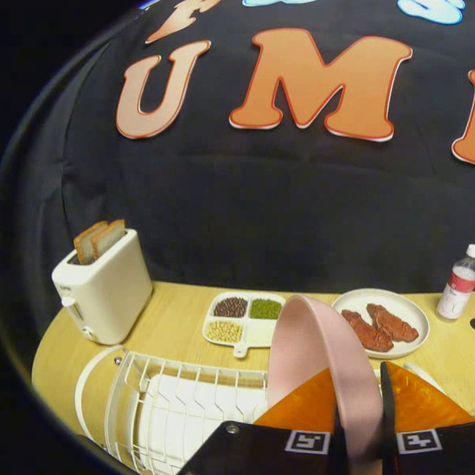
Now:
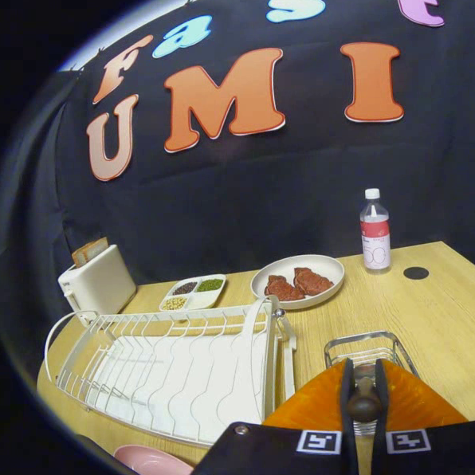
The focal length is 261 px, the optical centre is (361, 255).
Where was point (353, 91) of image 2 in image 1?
[467, 124]
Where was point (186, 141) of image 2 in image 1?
[261, 119]
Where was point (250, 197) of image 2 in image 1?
[324, 209]
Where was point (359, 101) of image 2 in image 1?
[469, 137]
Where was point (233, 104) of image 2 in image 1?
[339, 93]
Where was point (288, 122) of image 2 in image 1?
[394, 136]
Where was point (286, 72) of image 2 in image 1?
[408, 77]
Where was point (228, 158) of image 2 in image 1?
[309, 156]
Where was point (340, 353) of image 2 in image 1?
hidden
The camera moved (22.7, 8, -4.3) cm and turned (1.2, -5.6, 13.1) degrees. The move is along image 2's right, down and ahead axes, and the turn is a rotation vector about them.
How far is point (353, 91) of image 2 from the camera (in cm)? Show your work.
Match in image 1: (467, 124)
Lens distortion: too large to triangulate
Depth ~ 53.0 cm
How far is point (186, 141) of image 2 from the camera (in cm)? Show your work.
Match in image 1: (261, 119)
Lens distortion: too large to triangulate
Depth ~ 49.0 cm
